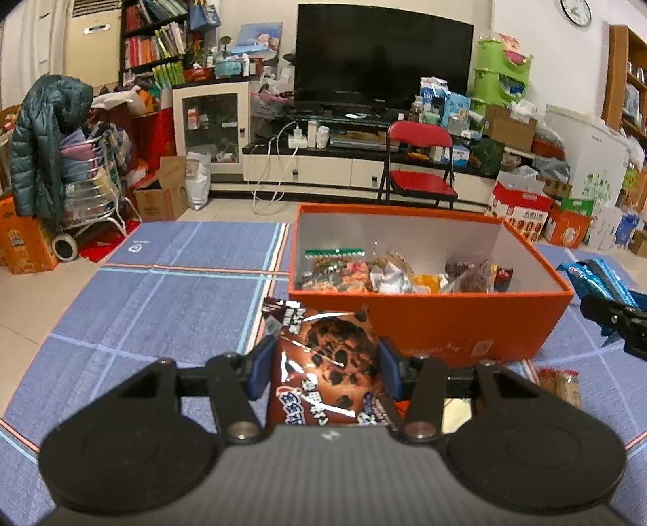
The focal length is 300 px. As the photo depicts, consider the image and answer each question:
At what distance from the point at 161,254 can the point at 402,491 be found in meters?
0.49

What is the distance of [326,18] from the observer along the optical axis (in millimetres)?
1256

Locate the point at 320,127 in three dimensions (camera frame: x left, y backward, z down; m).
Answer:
(0.067, -1.444, -0.733)

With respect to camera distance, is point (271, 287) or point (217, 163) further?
point (217, 163)

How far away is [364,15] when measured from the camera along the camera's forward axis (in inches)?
48.45

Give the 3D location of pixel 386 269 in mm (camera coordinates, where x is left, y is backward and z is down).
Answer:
(-52, -293, 1)

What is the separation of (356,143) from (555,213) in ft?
4.01

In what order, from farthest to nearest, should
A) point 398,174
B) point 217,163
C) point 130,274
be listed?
point 217,163 > point 398,174 > point 130,274

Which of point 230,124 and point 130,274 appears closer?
point 130,274

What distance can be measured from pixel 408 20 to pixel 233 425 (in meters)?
1.88

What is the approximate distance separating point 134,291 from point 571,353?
60.8 cm

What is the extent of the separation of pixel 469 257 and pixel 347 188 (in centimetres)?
119.1

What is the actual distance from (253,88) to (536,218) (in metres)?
1.69

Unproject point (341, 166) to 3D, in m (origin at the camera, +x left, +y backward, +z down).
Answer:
(-0.039, -1.452, -0.511)

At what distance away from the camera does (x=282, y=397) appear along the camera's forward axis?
0.389 ft

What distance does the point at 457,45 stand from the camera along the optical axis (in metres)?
1.25

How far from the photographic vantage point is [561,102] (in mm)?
1505

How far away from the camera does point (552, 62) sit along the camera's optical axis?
1.36m

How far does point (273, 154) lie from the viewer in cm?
143.9

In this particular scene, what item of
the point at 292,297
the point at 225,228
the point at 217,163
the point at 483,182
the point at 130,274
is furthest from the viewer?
the point at 217,163

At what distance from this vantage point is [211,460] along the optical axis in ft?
0.16

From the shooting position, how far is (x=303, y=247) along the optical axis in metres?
0.38
